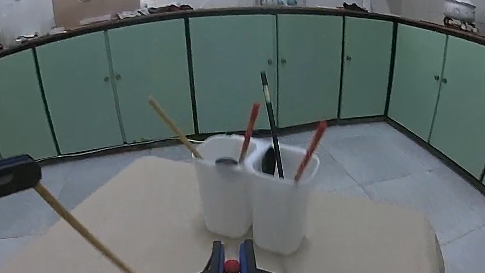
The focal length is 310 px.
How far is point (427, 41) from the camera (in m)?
1.435
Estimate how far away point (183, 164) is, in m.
0.603
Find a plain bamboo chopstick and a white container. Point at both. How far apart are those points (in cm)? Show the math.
Plain bamboo chopstick: pixel (180, 134), depth ~ 34.8 cm
White container: pixel (279, 204), depth ~ 34.4 cm
Offset in the image plane ~ 13.9 cm
Depth offset = 34.8 - 34.4 = 0.4 cm
Total distance = sqrt(offset in the image plane**2 + depth offset**2) = sqrt(13.9**2 + 0.4**2) = 13.9 cm
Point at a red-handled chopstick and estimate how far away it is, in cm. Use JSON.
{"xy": [309, 154], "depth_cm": 27.6}
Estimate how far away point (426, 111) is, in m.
1.603
